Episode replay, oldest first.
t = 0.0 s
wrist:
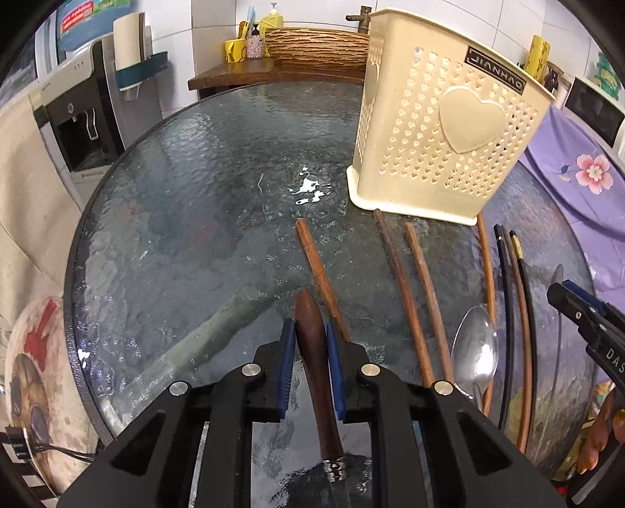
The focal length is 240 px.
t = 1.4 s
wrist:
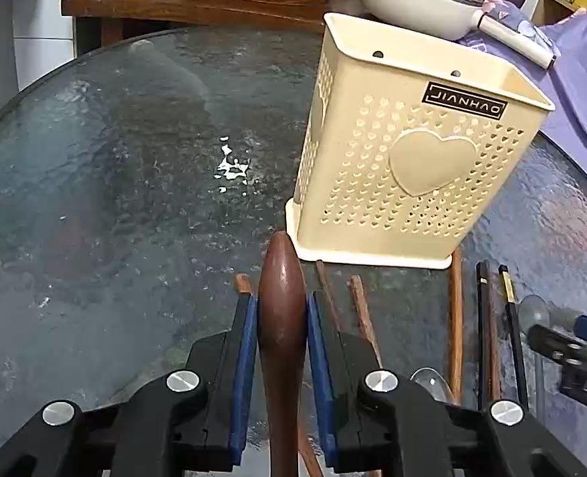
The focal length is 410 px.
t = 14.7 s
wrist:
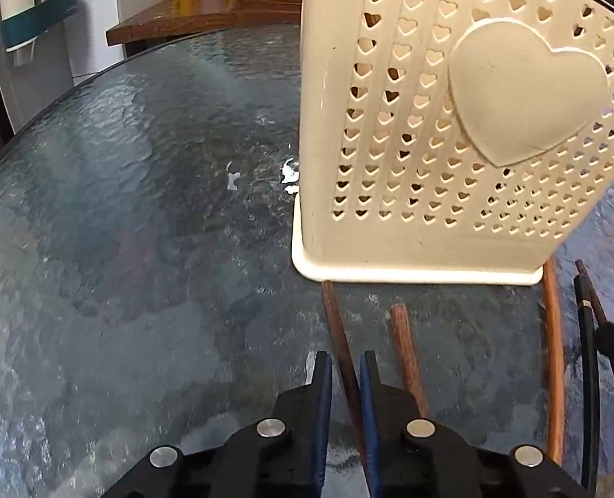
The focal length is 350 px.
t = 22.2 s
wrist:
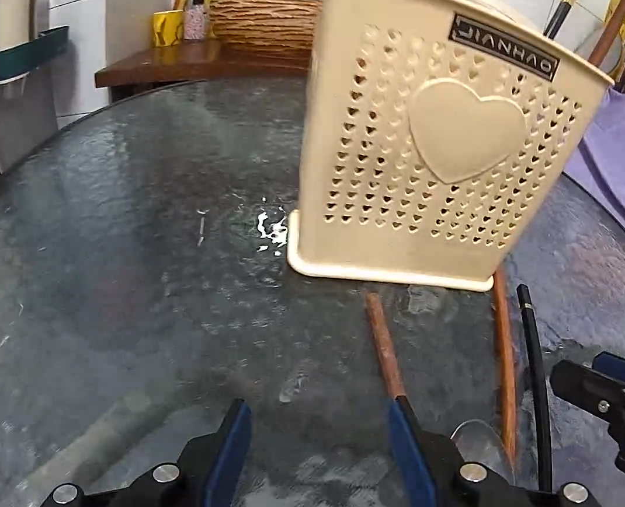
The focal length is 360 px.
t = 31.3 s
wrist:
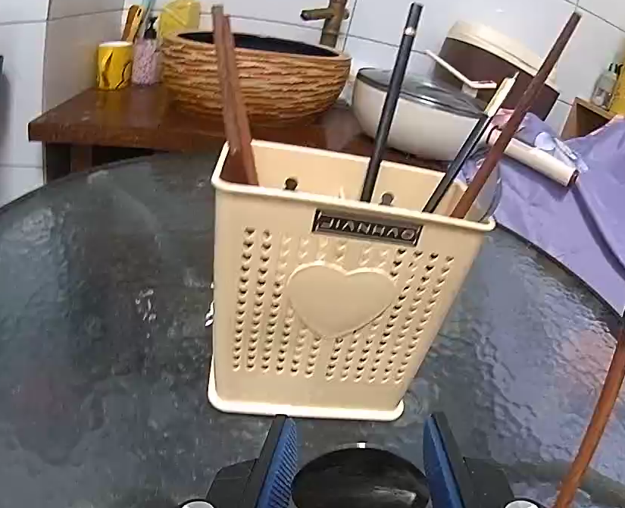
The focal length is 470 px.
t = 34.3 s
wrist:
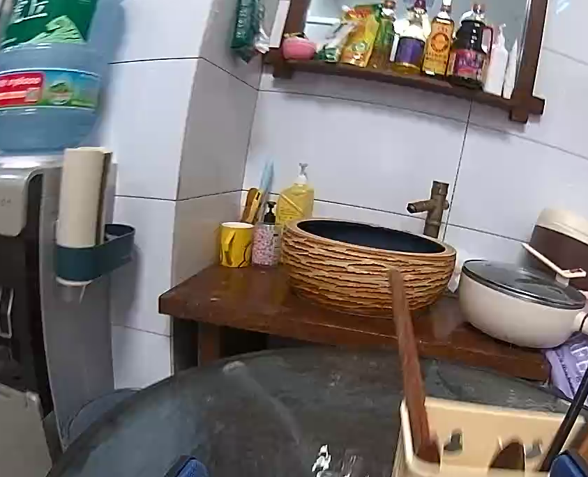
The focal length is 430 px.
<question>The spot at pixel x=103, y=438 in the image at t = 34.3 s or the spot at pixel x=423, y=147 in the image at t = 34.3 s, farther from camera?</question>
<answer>the spot at pixel x=423, y=147 in the image at t = 34.3 s</answer>
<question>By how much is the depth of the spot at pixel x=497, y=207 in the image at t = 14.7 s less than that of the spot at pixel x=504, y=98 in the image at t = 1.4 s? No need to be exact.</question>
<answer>78 mm</answer>
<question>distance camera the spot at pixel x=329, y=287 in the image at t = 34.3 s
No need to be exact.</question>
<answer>818 mm</answer>
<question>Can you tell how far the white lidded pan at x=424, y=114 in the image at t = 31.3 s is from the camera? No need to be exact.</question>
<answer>773 mm</answer>
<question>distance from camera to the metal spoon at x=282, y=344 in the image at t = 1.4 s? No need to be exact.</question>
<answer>114 mm</answer>
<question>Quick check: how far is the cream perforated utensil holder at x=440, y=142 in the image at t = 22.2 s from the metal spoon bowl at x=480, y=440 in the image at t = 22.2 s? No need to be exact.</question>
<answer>136 mm</answer>
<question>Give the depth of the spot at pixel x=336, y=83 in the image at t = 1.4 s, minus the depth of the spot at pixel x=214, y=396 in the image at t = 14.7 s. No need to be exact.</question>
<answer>77 mm</answer>
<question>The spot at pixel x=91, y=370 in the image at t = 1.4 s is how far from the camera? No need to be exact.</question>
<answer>206 mm</answer>
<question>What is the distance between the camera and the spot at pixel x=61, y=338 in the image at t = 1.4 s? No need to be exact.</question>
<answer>213 mm</answer>
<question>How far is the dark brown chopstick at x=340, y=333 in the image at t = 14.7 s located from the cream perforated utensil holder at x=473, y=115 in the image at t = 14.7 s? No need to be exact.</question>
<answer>97 mm</answer>
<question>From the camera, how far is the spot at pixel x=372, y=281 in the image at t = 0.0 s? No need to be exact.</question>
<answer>155 mm</answer>
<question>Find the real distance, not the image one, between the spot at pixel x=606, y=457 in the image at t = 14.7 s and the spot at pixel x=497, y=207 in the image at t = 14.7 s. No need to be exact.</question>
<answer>132 mm</answer>
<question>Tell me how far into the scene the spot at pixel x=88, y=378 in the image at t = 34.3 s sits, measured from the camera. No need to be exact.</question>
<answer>867 mm</answer>
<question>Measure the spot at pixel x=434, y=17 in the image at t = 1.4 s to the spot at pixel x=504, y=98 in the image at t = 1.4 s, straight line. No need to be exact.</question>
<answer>628 mm</answer>
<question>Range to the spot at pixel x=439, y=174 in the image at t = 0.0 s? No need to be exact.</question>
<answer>158 mm</answer>
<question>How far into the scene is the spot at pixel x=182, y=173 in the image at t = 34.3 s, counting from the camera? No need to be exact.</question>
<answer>875 mm</answer>
